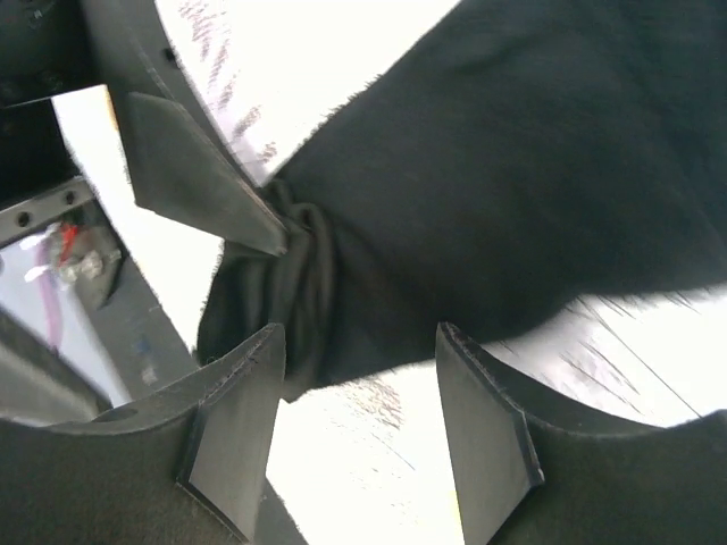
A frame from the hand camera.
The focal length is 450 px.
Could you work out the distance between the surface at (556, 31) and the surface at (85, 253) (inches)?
They're about 13.8 in apart.
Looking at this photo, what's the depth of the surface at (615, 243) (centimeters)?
The surface at (615, 243) sits about 12.0 cm away.
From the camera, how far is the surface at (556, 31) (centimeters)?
Depth: 11.7 cm.
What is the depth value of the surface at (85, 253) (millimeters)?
Around 341 mm.
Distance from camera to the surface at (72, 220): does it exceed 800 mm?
Nope.
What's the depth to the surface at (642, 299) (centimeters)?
The depth is 12.7 cm.
